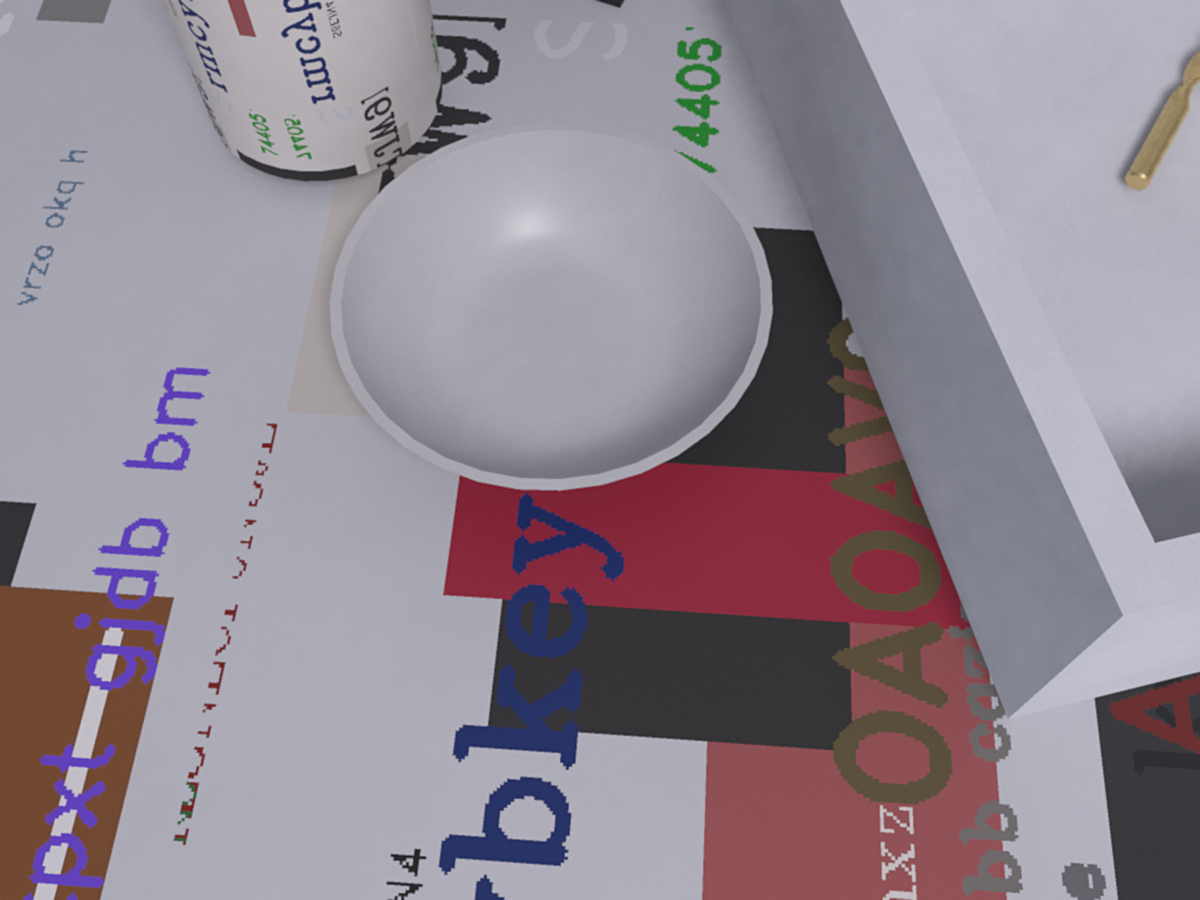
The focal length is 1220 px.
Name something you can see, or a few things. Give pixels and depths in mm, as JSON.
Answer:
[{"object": "bowl", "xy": [551, 306], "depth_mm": 351}]

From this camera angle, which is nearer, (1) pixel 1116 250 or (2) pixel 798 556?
(2) pixel 798 556

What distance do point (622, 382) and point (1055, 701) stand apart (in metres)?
0.138

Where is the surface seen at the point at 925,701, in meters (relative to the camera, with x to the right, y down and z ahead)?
(0.080, 0.062, 0.302)

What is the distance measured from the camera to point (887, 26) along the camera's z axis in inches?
11.96

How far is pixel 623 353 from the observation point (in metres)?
0.344

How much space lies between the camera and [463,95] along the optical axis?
39.3 centimetres

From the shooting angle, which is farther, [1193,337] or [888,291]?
[1193,337]

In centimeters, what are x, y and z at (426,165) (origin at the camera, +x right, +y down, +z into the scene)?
(-4.8, -7.9, 34.1)

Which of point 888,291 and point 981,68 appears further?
point 981,68

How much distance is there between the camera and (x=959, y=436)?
292mm

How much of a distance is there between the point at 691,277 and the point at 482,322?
6.1 cm

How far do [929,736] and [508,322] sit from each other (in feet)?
0.520

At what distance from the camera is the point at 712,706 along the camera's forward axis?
0.301 m

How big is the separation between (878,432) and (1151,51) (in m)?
0.172

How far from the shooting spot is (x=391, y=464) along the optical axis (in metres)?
0.332

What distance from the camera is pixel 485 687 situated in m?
0.304

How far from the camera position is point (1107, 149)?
14.88 inches
